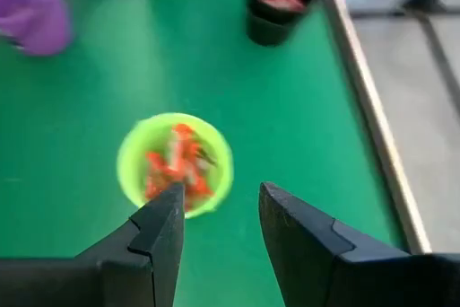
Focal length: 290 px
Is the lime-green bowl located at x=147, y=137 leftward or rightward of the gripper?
Going by the photo, left.
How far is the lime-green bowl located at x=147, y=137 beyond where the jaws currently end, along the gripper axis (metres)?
About 0.318 metres along the axis.
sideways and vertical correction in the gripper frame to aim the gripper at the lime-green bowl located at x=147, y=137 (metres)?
The gripper should go 0.090 metres left and 0.081 metres down.
